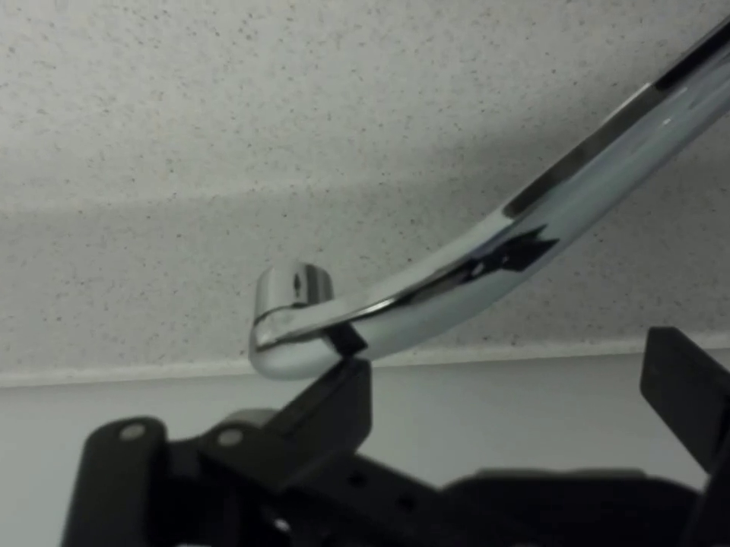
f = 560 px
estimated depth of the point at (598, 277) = 0.248 metres
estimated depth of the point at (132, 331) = 0.262 metres
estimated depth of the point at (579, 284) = 0.247 metres
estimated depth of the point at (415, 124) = 0.263 metres
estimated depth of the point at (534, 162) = 0.283 metres
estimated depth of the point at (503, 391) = 0.239 metres
